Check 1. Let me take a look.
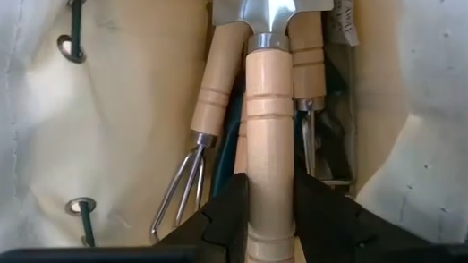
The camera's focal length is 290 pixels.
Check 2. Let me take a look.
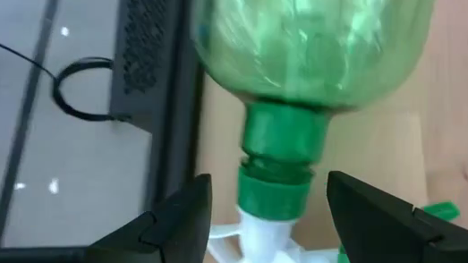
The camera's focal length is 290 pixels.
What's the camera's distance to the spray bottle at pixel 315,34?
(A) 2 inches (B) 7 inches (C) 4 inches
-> (C) 4 inches
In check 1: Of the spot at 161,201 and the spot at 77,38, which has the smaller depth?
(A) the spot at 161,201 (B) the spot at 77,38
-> (B) the spot at 77,38
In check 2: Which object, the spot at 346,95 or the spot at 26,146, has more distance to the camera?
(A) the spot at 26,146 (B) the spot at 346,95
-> (A) the spot at 26,146
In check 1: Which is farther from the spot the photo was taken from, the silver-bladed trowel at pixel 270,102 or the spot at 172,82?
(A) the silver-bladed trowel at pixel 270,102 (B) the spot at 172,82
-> (B) the spot at 172,82
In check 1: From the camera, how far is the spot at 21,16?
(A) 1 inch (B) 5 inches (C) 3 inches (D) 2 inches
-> (C) 3 inches
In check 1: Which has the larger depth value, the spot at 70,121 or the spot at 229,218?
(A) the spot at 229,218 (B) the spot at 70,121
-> (B) the spot at 70,121
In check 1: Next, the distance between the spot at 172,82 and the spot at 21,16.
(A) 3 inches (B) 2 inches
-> (A) 3 inches
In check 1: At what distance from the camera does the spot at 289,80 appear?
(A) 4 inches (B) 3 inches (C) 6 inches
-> (A) 4 inches
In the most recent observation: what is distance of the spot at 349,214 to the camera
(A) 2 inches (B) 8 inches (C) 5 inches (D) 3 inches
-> (D) 3 inches
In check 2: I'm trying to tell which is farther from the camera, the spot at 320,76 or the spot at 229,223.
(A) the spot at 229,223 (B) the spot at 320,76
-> (A) the spot at 229,223
